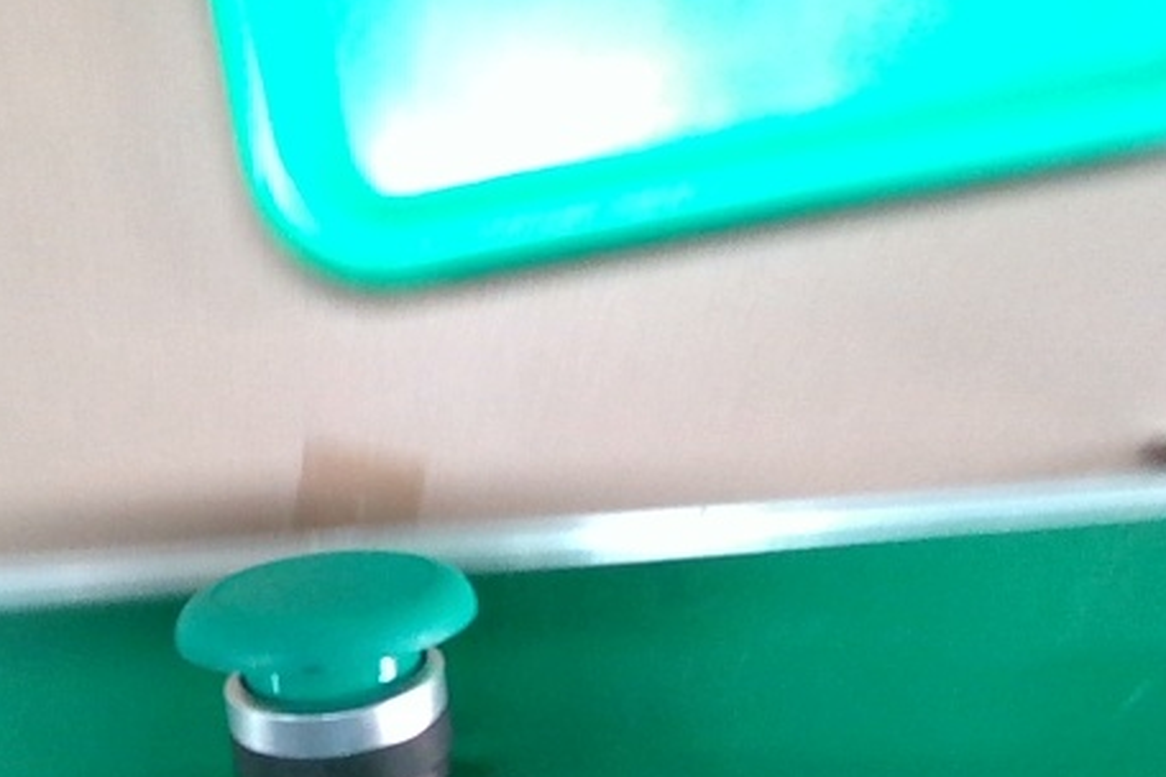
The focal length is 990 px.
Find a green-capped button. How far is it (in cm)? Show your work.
Pixel: (326, 630)
Opposite edges: (177, 632), (456, 632)
Apparent size = 456 - 177 = 279 px
Actual size ≈ 3.6 cm
Distance = focal length * actual size / apparent size = 990 * 3.6 / 279 = 12.8 cm
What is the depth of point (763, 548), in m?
0.166
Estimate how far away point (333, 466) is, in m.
0.235
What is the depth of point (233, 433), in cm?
23.4
